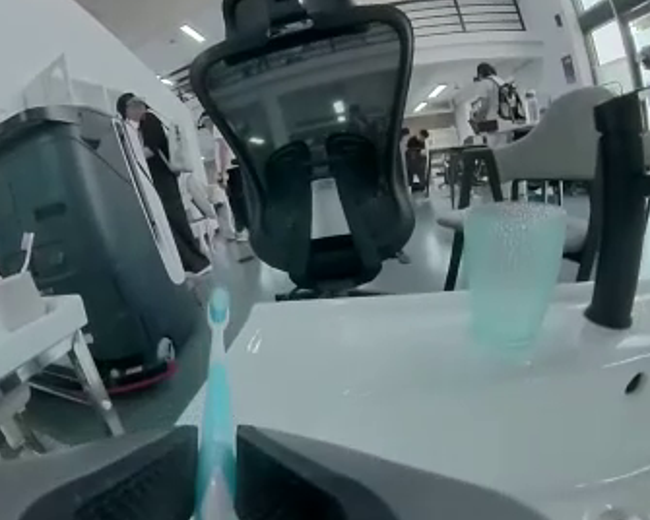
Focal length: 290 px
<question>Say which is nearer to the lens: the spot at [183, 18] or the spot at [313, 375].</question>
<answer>The spot at [313, 375]</answer>
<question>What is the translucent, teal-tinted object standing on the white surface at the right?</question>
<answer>It is a cup with a textured surface.</answer>
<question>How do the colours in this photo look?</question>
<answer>Muted, with a cool teal tint.</answer>
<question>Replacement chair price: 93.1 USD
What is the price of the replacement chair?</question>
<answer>The replacement chair costs 93.1 USD.</answer>
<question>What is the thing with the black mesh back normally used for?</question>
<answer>It is normally used for sitting on, such as at a desk.</answer>
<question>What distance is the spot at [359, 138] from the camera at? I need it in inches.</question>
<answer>Approximately 29.4 in</answer>
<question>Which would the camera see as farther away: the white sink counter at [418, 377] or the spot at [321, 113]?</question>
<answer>The spot at [321, 113]</answer>
